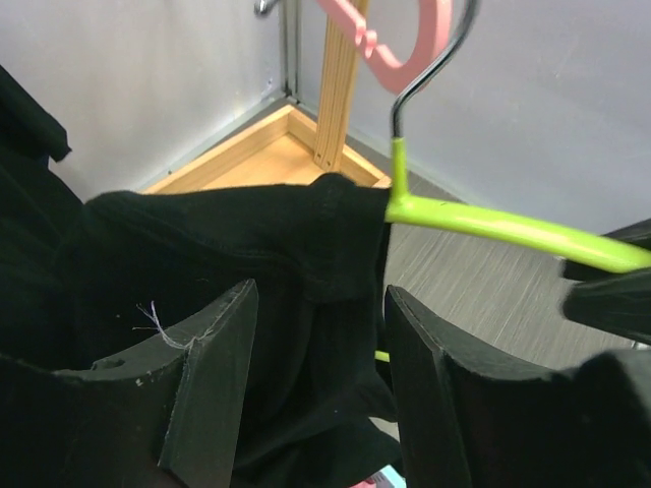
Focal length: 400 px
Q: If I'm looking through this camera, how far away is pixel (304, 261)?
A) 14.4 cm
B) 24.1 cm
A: A)
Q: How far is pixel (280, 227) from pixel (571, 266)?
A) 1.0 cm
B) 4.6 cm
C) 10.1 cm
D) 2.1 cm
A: C)
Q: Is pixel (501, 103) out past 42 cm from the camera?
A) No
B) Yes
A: B)
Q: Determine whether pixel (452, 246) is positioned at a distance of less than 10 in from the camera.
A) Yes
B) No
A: B)
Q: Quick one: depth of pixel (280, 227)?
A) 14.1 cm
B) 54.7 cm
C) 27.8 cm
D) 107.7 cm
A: A)
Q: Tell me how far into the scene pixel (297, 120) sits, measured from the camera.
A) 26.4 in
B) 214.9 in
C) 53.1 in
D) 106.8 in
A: A)
